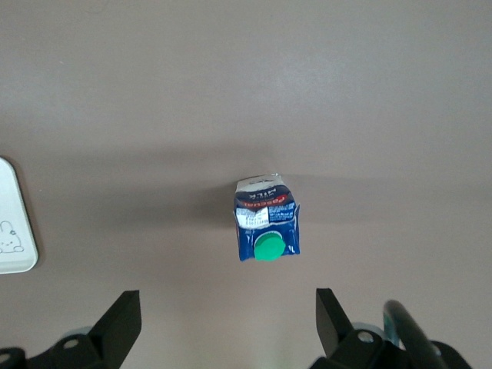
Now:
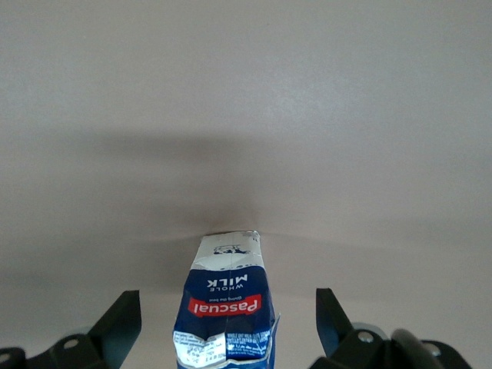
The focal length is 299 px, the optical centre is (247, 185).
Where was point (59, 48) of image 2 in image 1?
[123, 51]
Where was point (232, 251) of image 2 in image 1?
[262, 181]
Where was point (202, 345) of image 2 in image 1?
[254, 214]
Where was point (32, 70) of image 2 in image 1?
[105, 69]
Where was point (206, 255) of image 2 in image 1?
[244, 186]
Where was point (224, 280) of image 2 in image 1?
[260, 194]
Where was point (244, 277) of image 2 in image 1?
[274, 190]
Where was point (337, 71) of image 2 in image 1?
[326, 45]
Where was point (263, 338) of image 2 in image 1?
[290, 207]
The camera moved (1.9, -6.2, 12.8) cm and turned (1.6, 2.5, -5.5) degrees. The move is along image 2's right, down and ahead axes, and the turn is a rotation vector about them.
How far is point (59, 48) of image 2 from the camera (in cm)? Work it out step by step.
Match in image 1: (123, 51)
Lens distortion: small
Without the rotation = (123, 51) rotated by (-1.6, -2.5, 5.5) degrees = (122, 47)
Disparity in x = 122 - 59 = 63 px
Pixels from centre = 122 - 247 = -125 px
Depth = (focal length · move right - pixels from centre · move ahead) / disparity = (299 · 1.9 - (-125) · 12.8) / 63 = (568.1 - (-1600)) / 63 = 2168.1 / 63 = 34.4 cm
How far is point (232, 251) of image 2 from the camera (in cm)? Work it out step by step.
Match in image 1: (262, 181)
Lens distortion: small
Without the rotation = (262, 181) rotated by (-1.6, -2.5, 5.5) degrees = (249, 190)
Disparity in y = 190 - 251 = -61 px
Pixels from centre = 190 - 185 = 5 px
Depth = (focal length · move down - pixels from centre · move ahead) / disparity = (299 · (-6.2) - 5 · 12.8) / (-61) = (-1853.8 - 64) / (-61) = -1917.8 / (-61) = 31.4 cm
